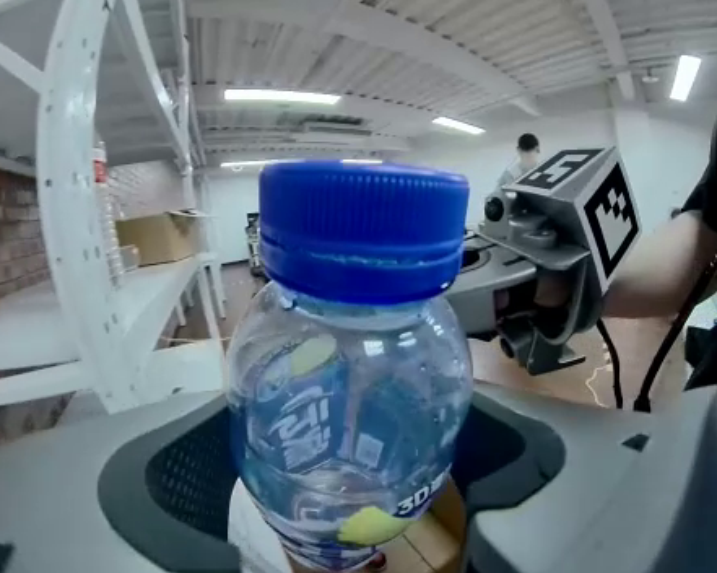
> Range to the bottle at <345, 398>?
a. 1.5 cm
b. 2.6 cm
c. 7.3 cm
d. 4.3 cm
c.
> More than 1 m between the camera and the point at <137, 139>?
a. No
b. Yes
a.
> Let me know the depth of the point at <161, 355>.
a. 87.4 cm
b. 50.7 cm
a.
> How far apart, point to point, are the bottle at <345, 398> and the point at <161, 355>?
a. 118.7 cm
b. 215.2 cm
a.
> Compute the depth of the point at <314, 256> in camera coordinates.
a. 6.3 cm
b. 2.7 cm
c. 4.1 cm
a.
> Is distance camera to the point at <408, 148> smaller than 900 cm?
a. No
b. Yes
b.
